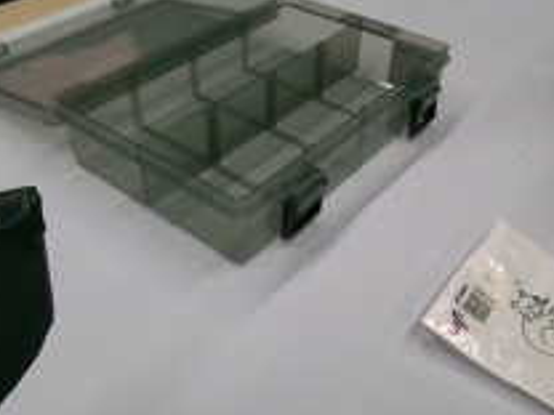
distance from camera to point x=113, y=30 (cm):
44.3
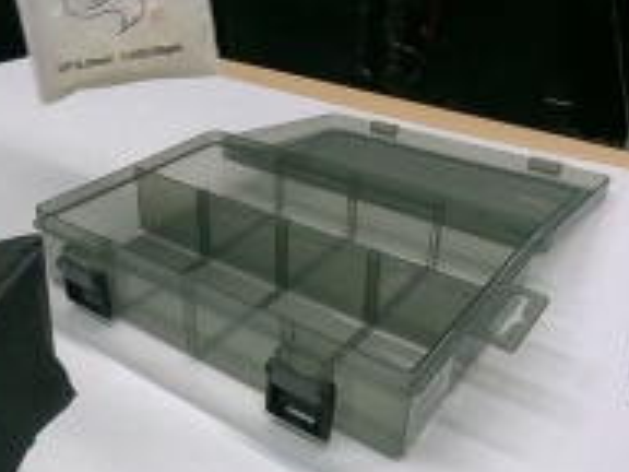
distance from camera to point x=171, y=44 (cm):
26.4
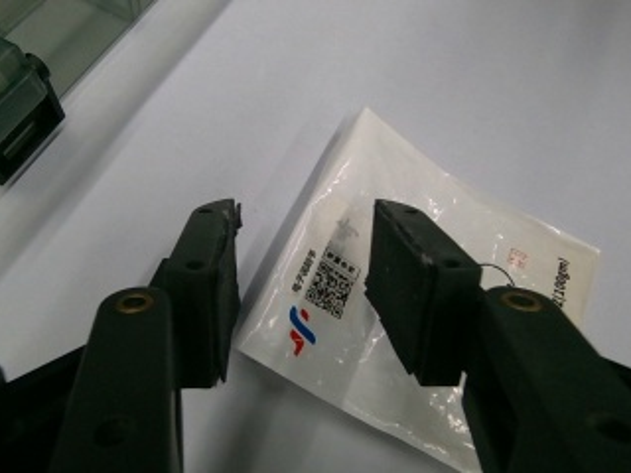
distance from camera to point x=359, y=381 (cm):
10.5
